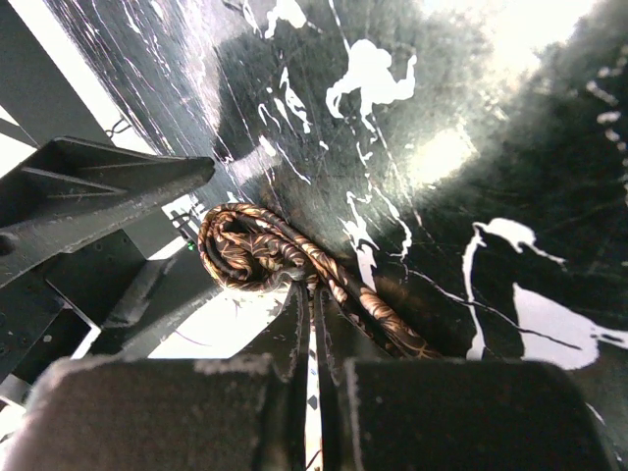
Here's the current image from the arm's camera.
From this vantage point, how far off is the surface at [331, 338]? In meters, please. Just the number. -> 0.092
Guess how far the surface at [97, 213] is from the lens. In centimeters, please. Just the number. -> 14.2
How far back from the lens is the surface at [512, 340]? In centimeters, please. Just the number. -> 7.1
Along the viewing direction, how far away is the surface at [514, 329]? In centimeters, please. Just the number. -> 6.8
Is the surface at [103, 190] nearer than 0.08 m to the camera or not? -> nope
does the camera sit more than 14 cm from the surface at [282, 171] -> nope
